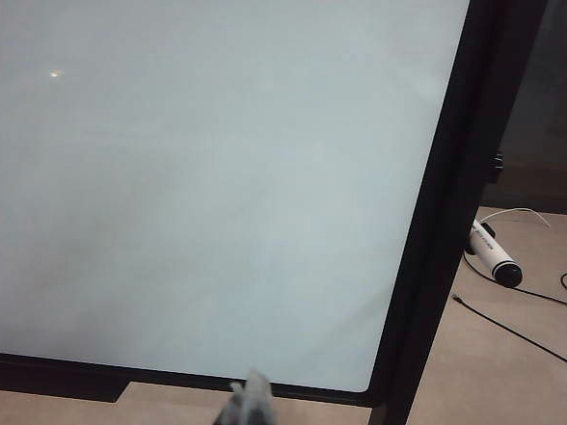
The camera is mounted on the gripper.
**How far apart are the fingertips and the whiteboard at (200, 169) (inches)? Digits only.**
8.8

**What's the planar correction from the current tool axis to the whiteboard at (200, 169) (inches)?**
2.1 to the left, 1.5 down

